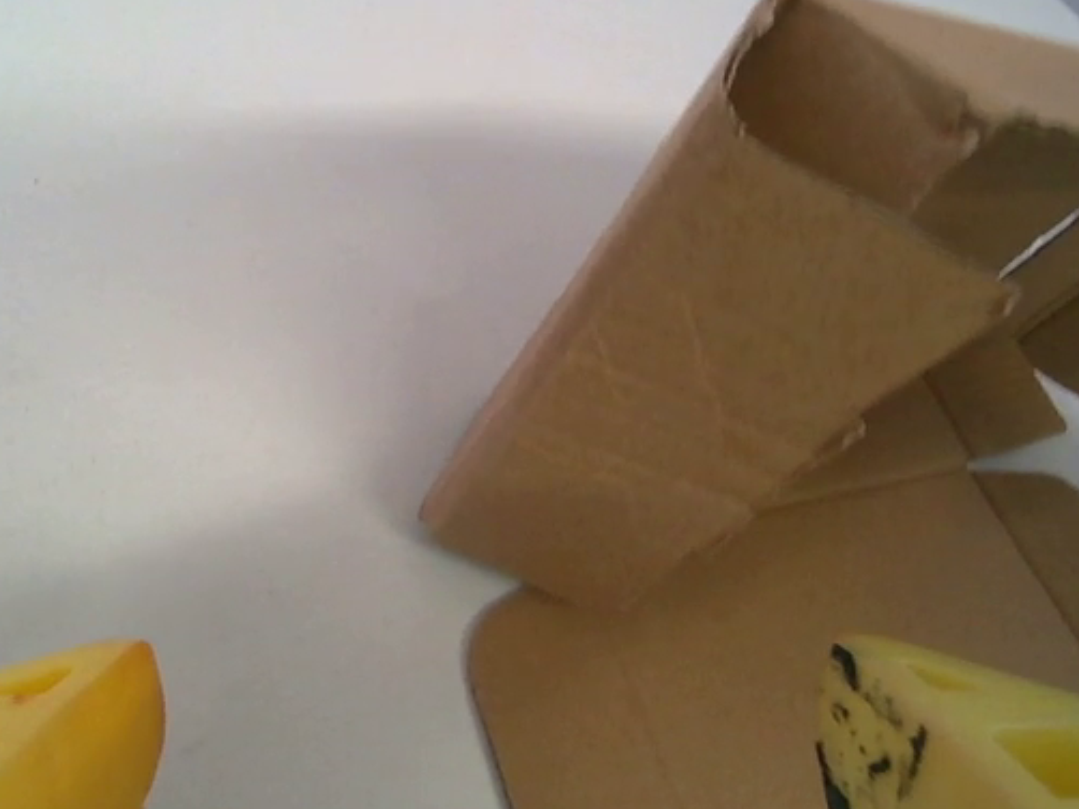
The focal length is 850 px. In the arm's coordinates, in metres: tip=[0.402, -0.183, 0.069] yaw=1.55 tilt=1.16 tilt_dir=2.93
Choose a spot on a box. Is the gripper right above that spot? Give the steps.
Box: at (721, 390)
Where the gripper would land: (348, 787)
Error right in the picture ≈ 0.030 m
Error up in the picture ≈ 0.042 m
Picture right, in the arm's axes = (cos(yaw), sin(yaw)) = (cos(1.55), sin(1.55)) = (0.021, 1.000)
Picture up, in the arm's axes = (-sin(yaw), cos(yaw)) = (-1.000, 0.021)
Move = error right × picture right + error up × picture up = 0.030 × (0.021, 1.000) + 0.042 × (-1.000, 0.021) = (-0.041, 0.031) m
New position = tip + move = (0.402, -0.183) + (-0.041, 0.031) = (0.361, -0.152) m
Length of the move = √((-0.041)² + 0.031²) = 0.051 m
Lined up (within 0.02 m)? 0.051 ≥ 0.02, so no
